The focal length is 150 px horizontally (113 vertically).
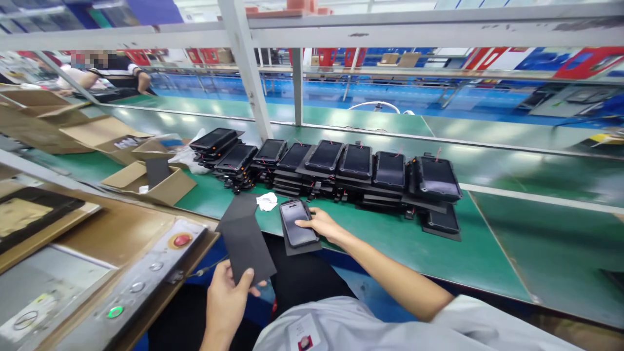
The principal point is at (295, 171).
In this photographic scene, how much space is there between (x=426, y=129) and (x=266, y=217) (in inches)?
198.60

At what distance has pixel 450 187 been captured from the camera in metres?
0.358

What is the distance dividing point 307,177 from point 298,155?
11.4 centimetres

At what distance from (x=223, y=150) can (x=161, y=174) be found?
263 millimetres

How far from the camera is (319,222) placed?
0.389m

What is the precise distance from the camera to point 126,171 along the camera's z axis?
561 millimetres

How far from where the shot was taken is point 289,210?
1.569 feet

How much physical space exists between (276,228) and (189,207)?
1.135ft

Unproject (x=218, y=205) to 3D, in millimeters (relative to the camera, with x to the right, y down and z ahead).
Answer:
(-278, 162, 554)

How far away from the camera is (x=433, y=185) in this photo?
36.2 cm

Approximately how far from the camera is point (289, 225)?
44.6cm

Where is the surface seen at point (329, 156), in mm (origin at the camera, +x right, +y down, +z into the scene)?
(98, -56, 444)

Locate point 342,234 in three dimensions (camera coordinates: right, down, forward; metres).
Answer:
(0.109, 0.194, 0.353)

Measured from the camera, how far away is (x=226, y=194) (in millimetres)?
590

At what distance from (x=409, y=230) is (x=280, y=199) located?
0.428 metres

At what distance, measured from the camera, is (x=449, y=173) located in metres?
0.389

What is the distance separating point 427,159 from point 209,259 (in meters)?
0.783

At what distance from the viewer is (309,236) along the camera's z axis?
40.9 cm
